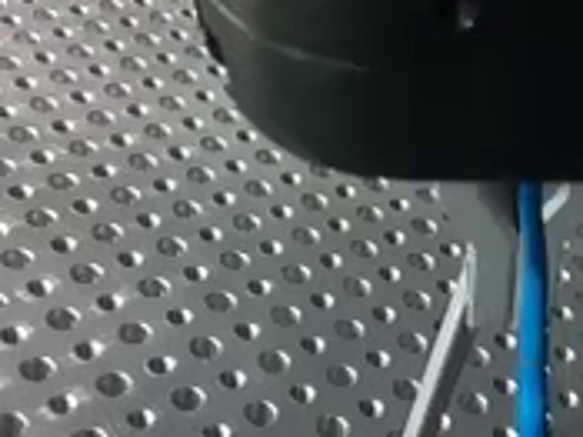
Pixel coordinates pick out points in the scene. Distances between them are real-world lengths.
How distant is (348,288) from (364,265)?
12mm

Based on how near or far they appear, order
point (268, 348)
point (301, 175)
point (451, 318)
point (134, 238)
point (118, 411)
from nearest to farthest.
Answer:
point (451, 318)
point (118, 411)
point (268, 348)
point (134, 238)
point (301, 175)

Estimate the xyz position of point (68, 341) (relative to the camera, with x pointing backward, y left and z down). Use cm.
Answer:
(-29.1, 6.1, 3.4)

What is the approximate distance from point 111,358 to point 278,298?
0.181ft

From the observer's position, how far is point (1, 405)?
0.270 meters

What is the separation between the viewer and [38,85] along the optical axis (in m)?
0.387

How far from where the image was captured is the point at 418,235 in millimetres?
353

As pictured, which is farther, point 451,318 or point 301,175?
point 301,175

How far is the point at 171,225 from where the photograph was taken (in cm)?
33.6

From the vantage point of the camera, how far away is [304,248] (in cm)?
33.7

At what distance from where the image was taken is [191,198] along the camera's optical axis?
0.349m

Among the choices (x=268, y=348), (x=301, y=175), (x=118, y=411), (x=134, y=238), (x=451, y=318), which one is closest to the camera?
(x=451, y=318)

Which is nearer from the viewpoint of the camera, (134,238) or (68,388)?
(68,388)

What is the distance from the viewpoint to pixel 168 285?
0.315 meters

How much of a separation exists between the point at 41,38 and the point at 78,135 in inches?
2.53

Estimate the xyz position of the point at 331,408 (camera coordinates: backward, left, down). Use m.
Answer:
(-0.284, -0.011, 0.054)

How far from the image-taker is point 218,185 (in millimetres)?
357

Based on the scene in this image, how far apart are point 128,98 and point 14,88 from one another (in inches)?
1.52

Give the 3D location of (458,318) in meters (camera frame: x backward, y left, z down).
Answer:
(-0.213, -0.035, 0.021)

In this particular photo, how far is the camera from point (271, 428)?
0.276 metres

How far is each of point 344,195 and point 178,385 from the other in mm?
114

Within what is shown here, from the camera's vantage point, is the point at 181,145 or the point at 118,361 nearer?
the point at 118,361

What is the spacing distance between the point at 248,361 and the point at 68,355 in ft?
0.159
